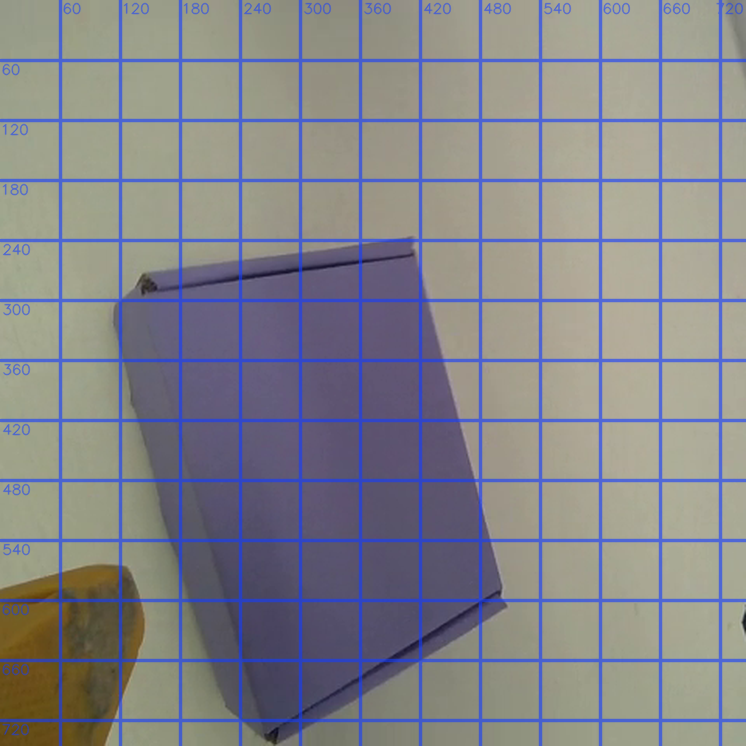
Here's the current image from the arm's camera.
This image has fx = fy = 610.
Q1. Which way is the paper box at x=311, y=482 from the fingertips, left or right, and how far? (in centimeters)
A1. Left: 4.3 centimeters.

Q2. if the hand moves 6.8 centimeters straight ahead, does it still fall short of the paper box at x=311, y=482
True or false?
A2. True.

